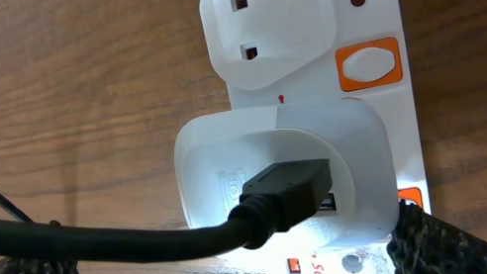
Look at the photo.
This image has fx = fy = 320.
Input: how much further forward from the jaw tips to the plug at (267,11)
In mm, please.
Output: 53 millimeters
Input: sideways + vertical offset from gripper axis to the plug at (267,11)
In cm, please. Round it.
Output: right: 2 centimeters; up: 6 centimeters
